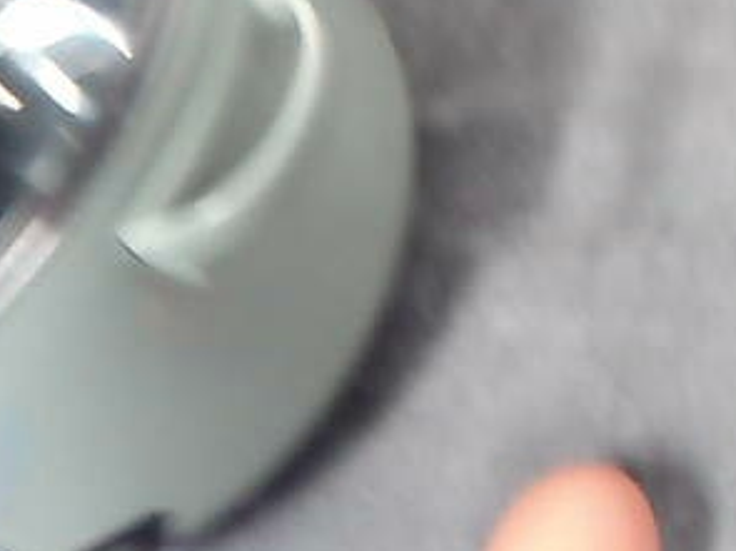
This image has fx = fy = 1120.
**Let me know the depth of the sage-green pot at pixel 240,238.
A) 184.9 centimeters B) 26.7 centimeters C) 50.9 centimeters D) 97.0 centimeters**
B

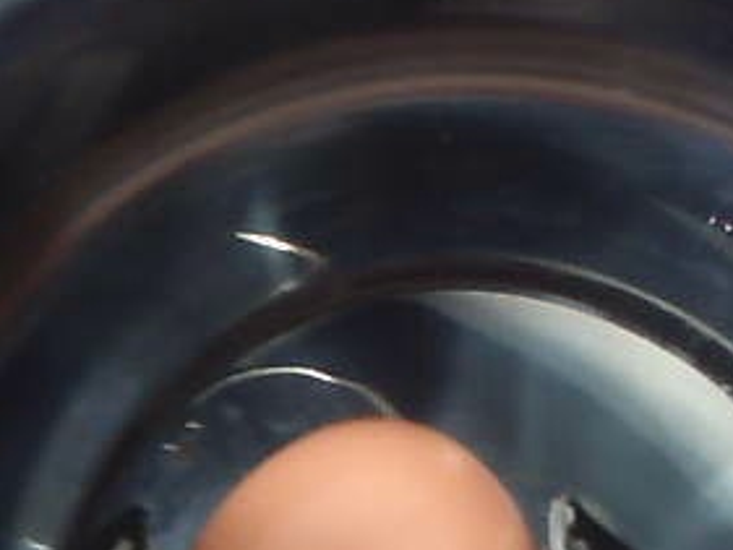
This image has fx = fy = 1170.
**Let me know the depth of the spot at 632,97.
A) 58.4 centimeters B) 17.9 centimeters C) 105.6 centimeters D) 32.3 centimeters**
B

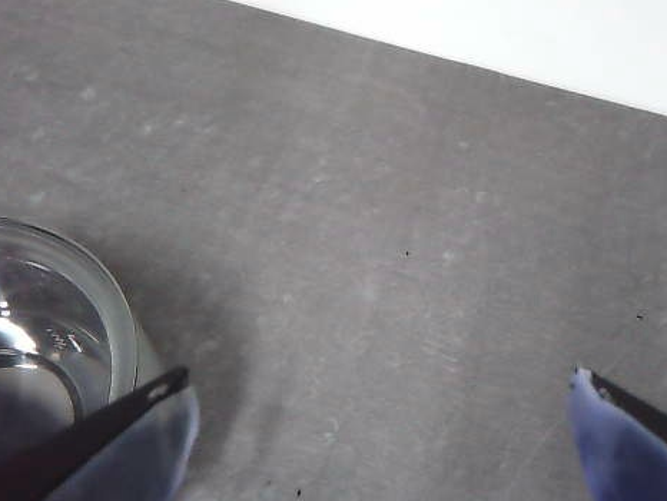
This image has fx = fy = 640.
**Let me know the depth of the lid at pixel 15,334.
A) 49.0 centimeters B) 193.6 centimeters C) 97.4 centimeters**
A

